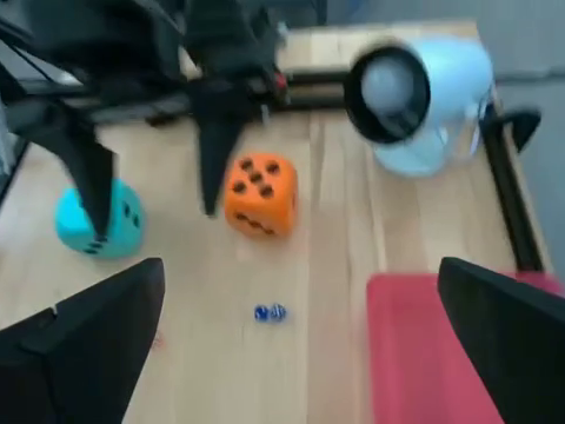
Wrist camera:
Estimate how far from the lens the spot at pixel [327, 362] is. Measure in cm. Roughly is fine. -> About 42 cm.
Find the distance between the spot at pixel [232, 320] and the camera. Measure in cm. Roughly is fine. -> About 45 cm.
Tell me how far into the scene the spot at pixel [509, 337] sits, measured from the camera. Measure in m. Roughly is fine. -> About 0.08 m.
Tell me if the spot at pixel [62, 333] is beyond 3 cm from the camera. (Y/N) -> Y.
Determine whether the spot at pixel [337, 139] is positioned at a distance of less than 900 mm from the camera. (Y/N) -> Y.
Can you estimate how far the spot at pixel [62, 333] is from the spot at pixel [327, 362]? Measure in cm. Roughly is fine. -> About 39 cm.
